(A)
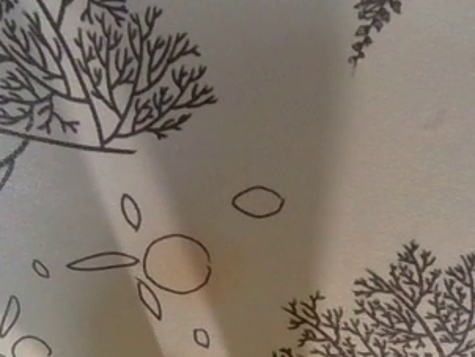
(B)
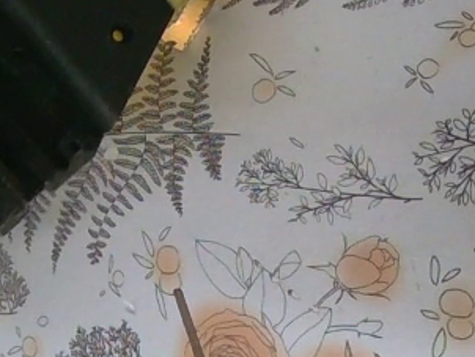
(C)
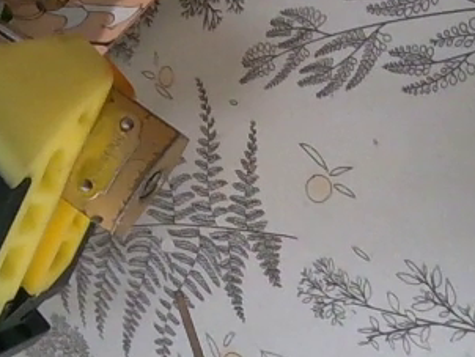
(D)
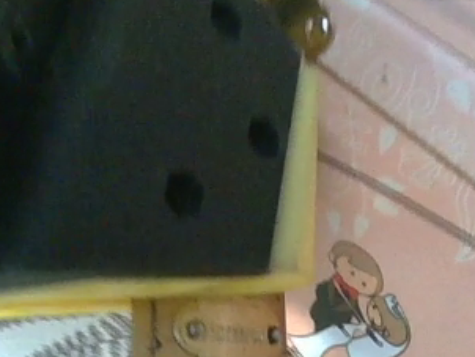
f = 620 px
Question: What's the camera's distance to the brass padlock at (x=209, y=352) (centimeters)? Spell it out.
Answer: ten centimetres

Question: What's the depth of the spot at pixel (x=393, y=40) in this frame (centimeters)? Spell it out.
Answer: eleven centimetres

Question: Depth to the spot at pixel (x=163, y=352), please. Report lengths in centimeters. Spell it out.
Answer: nine centimetres

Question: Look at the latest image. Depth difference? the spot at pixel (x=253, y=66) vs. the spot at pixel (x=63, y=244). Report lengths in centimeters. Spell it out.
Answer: three centimetres

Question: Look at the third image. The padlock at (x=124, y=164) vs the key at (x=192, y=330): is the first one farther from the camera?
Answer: no

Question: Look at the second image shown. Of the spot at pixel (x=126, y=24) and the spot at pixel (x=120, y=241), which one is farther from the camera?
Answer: the spot at pixel (x=120, y=241)

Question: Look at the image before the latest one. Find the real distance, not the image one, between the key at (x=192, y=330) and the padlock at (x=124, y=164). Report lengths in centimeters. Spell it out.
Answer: eight centimetres

